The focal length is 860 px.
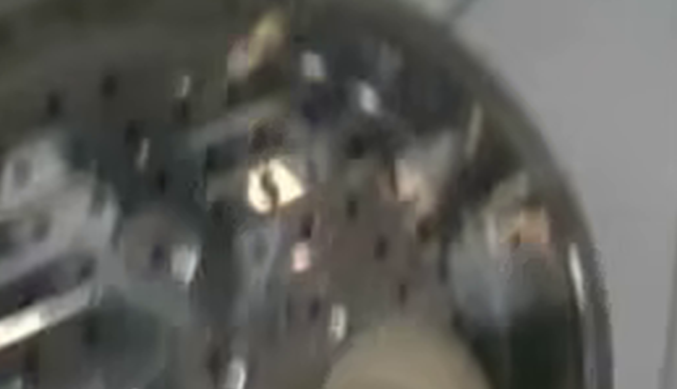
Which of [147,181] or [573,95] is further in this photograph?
[573,95]

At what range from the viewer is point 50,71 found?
0.369 meters

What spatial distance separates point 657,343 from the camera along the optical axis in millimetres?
620

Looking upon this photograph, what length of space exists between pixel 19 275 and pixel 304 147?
13.8cm

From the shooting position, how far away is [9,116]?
0.362 meters

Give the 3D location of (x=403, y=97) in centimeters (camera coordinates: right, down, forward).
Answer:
(2.9, -4.2, 39.3)

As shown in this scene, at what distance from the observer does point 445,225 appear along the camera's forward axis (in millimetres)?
400

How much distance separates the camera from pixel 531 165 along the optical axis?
1.208 ft

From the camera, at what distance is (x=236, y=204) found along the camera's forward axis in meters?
0.388

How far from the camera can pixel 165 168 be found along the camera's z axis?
1.252 ft

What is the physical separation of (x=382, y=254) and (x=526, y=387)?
9.1 centimetres

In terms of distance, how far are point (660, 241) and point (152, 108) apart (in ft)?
1.377

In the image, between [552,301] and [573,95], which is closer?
[552,301]

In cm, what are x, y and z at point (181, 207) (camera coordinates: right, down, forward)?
(-6.9, 0.6, 38.0)

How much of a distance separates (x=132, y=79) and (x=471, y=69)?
0.478ft

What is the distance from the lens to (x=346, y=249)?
39.9cm

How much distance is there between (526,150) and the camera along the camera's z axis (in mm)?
367

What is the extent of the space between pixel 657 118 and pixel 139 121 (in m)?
0.442

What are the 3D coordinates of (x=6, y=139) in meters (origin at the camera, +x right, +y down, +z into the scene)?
(-0.137, -0.022, 0.360)

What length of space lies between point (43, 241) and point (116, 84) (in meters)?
0.076
